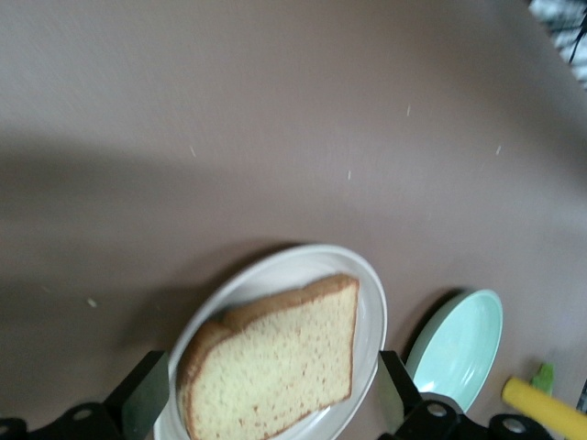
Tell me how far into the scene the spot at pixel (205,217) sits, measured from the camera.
The depth is 21.8 centimetres.
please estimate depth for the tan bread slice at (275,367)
About 26.6 centimetres from the camera.
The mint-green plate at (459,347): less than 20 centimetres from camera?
no
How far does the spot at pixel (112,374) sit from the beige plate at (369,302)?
Roughly 20.4 centimetres in a straight line.
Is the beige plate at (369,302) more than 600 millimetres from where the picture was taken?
no
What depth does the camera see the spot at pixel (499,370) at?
Estimated at 60.6 centimetres.
